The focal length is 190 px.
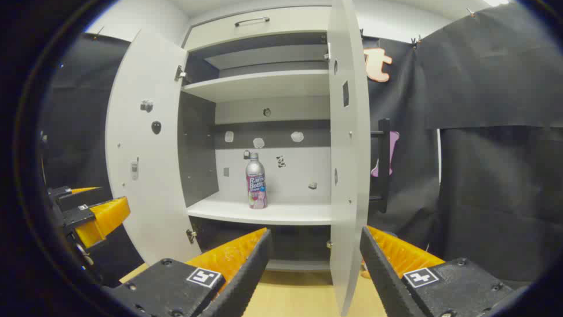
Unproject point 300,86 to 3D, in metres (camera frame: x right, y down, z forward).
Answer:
(0.057, -0.276, 0.582)

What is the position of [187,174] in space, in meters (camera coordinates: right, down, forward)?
(-0.332, 0.062, 0.591)

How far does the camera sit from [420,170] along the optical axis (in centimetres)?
88.5

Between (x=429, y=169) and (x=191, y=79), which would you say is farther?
(x=429, y=169)

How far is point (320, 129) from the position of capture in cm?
73.6

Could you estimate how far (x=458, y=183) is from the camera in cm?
58.7

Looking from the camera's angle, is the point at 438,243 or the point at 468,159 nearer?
the point at 468,159

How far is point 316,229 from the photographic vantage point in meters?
0.73

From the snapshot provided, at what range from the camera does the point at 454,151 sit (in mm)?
620

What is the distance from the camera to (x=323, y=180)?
75.4 cm

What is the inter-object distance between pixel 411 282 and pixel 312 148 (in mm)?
710

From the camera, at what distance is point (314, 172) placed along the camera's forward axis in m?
0.76

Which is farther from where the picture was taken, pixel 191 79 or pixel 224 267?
pixel 191 79

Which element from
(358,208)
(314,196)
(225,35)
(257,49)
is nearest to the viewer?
(358,208)

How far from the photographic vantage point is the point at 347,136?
0.803ft

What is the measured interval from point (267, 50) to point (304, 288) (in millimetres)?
981

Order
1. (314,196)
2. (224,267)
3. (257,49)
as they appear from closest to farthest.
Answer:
(224,267), (257,49), (314,196)

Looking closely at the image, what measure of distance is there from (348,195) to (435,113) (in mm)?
984

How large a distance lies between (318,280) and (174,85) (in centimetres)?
89.1

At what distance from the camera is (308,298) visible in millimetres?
439

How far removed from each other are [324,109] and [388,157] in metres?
0.56

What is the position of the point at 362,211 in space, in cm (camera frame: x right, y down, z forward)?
(9.2, 7.0, 19.2)

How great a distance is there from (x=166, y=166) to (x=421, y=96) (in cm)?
133.7
